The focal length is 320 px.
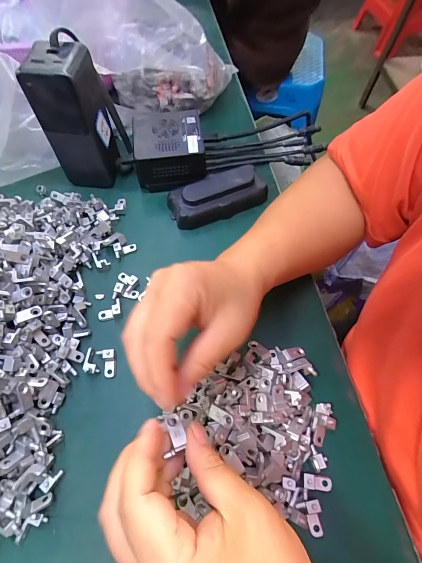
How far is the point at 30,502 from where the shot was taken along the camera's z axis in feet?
0.719

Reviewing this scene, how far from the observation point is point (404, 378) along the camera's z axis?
0.241 metres

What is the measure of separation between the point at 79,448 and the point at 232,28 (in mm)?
714

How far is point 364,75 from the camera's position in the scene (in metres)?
1.390

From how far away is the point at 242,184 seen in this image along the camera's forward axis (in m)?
0.347

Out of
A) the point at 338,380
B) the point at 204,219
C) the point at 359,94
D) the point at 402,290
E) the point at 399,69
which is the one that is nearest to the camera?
the point at 402,290

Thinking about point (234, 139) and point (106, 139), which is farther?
point (234, 139)

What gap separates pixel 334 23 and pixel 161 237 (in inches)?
61.15

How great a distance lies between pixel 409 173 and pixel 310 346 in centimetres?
15.5

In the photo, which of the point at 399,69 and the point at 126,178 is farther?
the point at 399,69

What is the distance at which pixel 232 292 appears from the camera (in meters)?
0.201

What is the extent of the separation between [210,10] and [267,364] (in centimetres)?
56.6

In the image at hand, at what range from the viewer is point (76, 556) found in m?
0.216

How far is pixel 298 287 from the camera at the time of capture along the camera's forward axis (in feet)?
1.021

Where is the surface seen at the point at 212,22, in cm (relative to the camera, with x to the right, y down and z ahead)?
(0.0, -41.1, 51.8)

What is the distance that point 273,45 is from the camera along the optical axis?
69.2cm

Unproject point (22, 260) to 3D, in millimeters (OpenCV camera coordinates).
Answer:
(-177, -19, 285)

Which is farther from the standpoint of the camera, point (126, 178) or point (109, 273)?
point (126, 178)

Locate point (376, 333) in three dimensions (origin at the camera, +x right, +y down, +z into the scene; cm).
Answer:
(13.0, 4.1, 25.8)

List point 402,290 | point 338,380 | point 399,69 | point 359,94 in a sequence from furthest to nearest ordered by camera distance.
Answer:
point 359,94, point 399,69, point 338,380, point 402,290

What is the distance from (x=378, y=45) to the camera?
4.766 feet

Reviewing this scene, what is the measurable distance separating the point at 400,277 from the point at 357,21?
170.0 cm

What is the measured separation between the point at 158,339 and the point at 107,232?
0.199m
